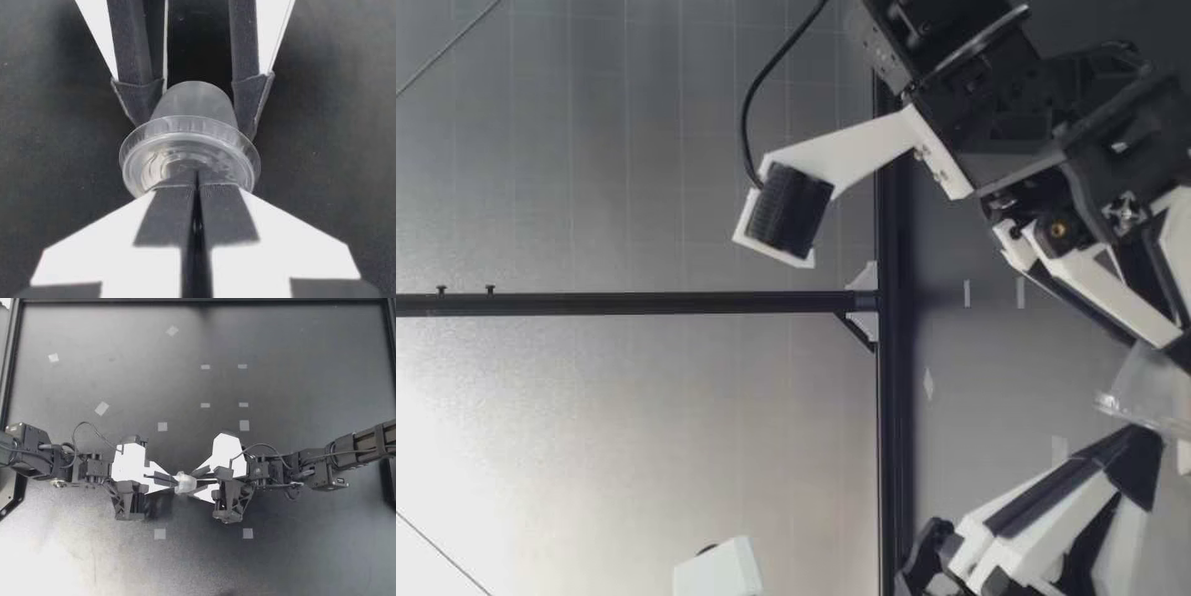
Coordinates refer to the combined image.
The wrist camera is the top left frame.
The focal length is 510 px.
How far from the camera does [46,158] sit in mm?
194

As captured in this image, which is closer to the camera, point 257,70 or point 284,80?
point 257,70

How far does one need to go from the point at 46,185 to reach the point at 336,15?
137mm

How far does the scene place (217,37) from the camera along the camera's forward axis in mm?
212

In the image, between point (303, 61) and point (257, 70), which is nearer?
point (257, 70)

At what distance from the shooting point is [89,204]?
186 millimetres

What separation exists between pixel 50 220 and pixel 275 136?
8.9 centimetres

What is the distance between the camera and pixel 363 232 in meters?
0.181

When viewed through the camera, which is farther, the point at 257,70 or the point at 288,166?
the point at 288,166

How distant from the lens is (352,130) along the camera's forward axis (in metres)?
0.196

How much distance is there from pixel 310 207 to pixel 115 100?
8.6 cm

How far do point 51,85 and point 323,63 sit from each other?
0.361 feet

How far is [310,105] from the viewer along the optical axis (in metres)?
0.200

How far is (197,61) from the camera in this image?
0.683ft

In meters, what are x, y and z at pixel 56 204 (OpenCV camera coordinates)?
(-0.051, 0.020, 0.187)

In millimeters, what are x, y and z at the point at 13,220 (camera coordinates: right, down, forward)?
(-67, 26, 185)

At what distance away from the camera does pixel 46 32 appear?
0.215m

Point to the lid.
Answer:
(190, 152)
